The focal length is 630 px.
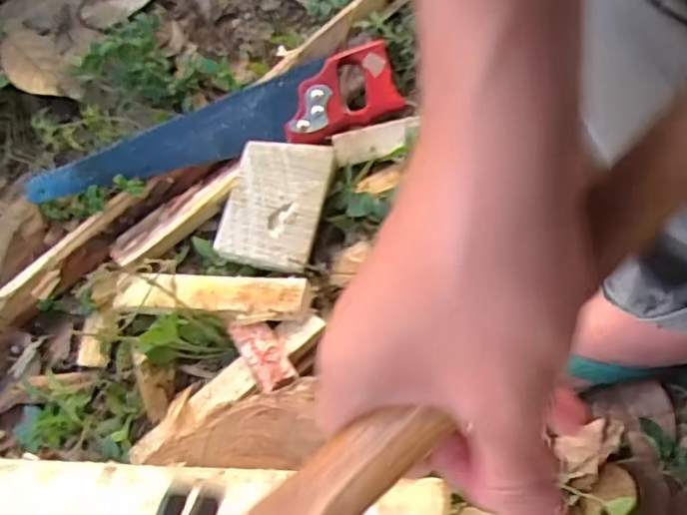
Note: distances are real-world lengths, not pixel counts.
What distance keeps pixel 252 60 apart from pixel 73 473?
0.54 m

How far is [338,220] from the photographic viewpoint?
639mm

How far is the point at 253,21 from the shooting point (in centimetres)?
82.6

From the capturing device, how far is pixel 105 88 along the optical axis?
2.467ft

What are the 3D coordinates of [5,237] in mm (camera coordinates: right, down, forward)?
(-369, -22, 690)

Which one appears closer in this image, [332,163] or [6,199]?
[332,163]

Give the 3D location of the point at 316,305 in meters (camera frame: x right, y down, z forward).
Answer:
(-0.027, 0.047, 0.612)

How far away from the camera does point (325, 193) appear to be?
63.9cm

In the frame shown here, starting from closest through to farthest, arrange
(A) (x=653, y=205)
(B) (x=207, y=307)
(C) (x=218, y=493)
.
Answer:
1. (A) (x=653, y=205)
2. (C) (x=218, y=493)
3. (B) (x=207, y=307)

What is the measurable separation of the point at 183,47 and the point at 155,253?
0.29 meters

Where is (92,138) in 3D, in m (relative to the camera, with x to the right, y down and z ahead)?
(-0.281, -0.134, 0.708)

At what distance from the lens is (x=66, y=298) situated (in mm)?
665

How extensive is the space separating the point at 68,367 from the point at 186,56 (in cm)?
39.8

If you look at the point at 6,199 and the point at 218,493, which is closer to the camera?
the point at 218,493

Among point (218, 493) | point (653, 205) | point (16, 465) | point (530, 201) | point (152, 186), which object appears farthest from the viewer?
point (152, 186)

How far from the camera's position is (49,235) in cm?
71.0

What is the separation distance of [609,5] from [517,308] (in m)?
0.17

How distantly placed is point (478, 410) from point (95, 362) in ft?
1.82

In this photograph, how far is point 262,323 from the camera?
59.7cm

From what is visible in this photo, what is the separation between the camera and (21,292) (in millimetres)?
654

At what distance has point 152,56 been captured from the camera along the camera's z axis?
748 mm

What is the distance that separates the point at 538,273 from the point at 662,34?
6.72 inches

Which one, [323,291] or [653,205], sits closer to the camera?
[653,205]
